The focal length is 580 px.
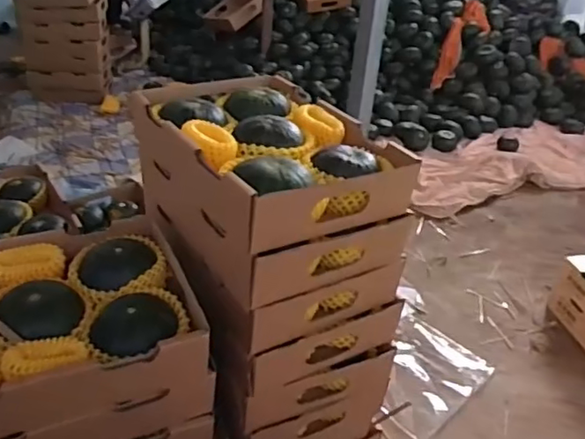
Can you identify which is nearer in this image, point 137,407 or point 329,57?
point 137,407

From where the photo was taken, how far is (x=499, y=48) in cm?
261.6

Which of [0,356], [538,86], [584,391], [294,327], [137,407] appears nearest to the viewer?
[0,356]

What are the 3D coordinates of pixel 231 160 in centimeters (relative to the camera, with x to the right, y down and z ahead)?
(-6.9, -6.7, 64.7)

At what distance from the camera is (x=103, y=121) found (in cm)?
249.2

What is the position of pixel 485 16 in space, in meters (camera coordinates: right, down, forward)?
(0.875, -0.926, 2.648)

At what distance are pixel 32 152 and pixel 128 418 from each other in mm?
1824

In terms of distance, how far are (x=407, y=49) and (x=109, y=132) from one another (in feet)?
4.487

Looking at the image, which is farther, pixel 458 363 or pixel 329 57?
pixel 329 57

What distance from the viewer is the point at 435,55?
2.611m

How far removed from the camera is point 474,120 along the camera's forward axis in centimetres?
233.7

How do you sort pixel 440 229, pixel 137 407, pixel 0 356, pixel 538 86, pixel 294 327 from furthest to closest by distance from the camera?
pixel 538 86 > pixel 440 229 > pixel 294 327 > pixel 137 407 > pixel 0 356

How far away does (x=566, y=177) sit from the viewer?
2.099 m

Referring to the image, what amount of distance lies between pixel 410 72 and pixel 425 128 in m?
0.411

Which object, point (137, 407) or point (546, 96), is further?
point (546, 96)

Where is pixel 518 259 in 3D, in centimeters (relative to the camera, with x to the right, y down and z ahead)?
(62.9, 10.8, 168.5)

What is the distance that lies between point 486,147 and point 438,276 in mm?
856

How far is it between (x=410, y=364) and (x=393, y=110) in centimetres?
136.8

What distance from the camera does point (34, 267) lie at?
666mm

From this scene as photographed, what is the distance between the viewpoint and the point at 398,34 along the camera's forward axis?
2654mm

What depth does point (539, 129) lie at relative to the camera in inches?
95.96

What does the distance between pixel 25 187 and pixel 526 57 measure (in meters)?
2.168

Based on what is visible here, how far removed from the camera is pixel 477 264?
5.469 feet
